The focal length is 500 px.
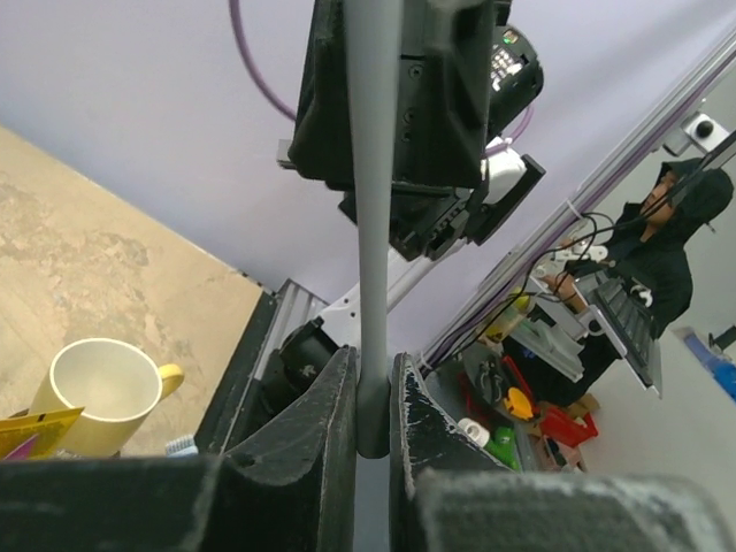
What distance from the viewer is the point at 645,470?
2.47 meters

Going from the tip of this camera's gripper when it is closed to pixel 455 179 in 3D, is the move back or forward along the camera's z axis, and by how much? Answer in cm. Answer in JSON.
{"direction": "forward", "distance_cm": 3.8}

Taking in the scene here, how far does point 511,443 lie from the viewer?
2.960 feet

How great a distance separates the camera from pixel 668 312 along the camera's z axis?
1386 mm

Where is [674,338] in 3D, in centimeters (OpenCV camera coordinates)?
(180.8, 36.9, 278.5)

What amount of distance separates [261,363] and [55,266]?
28.0cm

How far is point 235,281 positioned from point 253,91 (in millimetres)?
297

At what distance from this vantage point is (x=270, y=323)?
80.3cm

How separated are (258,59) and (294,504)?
785 mm

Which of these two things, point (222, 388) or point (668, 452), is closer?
point (222, 388)

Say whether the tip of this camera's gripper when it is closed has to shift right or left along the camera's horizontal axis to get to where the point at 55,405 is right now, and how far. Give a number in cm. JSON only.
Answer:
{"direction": "left", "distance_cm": 22.6}

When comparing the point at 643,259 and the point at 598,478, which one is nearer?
the point at 598,478

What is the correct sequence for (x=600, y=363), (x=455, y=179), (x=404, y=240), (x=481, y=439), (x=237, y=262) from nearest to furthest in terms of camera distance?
1. (x=455, y=179)
2. (x=404, y=240)
3. (x=481, y=439)
4. (x=237, y=262)
5. (x=600, y=363)

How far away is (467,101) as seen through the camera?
174 mm

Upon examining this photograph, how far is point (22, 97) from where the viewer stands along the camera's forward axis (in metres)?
0.79

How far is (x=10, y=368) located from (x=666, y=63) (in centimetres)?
88.8

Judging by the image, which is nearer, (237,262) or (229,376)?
(229,376)

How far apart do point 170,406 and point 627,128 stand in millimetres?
740

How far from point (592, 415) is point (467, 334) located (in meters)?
2.44

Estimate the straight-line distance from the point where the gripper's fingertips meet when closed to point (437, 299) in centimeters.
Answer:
77.5

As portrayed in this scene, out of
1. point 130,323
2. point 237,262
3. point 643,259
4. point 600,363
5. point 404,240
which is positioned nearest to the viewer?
point 404,240

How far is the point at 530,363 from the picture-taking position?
1483 millimetres

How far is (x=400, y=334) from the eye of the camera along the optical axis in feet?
3.13

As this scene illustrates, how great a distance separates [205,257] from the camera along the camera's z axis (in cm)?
82.2

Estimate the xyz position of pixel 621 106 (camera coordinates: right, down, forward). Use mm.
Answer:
(380, -254, 715)

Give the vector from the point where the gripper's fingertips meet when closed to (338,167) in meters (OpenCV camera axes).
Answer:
(-0.014, -0.064, 0.030)

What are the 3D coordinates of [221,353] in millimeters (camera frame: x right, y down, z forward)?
(-197, 105, 686)
